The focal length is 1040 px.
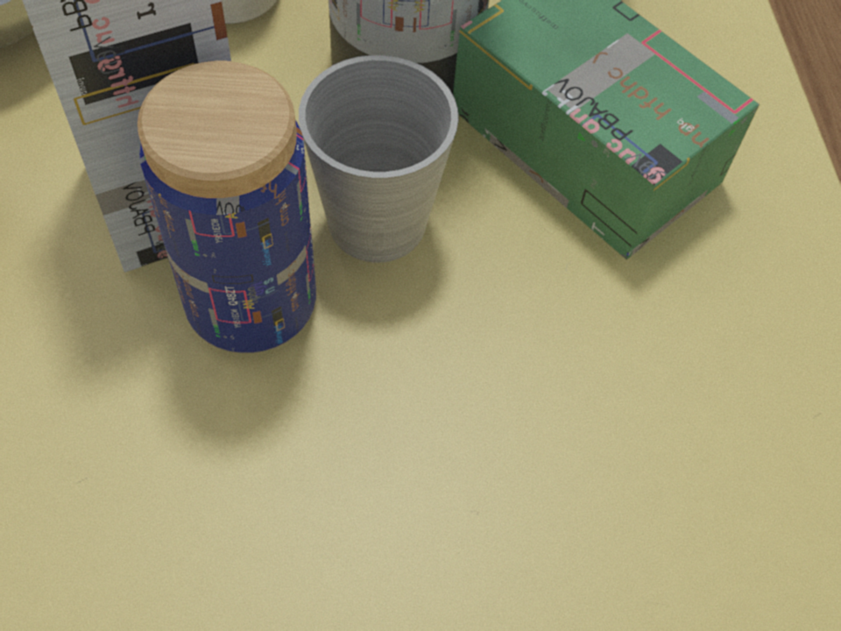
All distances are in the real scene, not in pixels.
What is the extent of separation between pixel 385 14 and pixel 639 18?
0.437ft

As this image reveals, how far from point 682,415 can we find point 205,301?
0.231 meters

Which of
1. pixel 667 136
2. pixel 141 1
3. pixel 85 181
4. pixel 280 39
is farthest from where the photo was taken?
pixel 280 39

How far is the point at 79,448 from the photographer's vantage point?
18.79 inches

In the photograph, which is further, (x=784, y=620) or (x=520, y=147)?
(x=520, y=147)

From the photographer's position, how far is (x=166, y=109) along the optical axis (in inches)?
15.80

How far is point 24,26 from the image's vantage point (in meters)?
0.562

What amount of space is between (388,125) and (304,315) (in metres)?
0.106

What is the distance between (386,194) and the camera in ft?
1.547

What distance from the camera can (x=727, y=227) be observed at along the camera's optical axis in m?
0.556

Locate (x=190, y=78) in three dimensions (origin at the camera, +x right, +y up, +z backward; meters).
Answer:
(-0.091, 0.093, -0.410)

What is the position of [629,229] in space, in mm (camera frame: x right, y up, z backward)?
(105, 43, -524)

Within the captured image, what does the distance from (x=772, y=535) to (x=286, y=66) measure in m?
0.363

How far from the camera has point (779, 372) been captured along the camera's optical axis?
0.513 m

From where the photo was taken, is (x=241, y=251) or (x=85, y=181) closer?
(x=241, y=251)

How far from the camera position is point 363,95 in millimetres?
507

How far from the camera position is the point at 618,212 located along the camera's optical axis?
52.3cm
